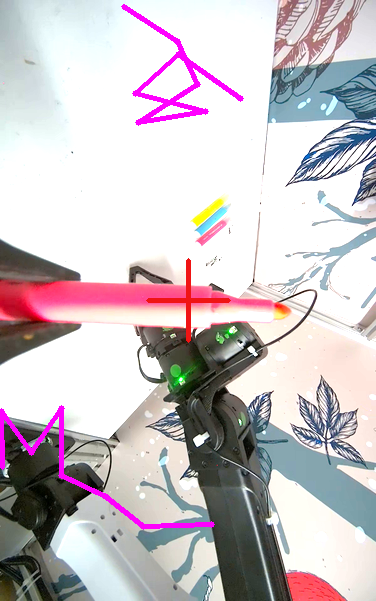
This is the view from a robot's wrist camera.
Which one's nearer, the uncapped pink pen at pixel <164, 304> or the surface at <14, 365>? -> the uncapped pink pen at pixel <164, 304>
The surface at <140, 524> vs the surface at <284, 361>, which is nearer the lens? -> the surface at <140, 524>
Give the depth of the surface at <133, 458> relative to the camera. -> about 24.0 inches
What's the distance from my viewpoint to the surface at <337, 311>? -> about 29.8 inches
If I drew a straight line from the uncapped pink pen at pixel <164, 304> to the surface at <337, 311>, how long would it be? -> about 33.4 inches
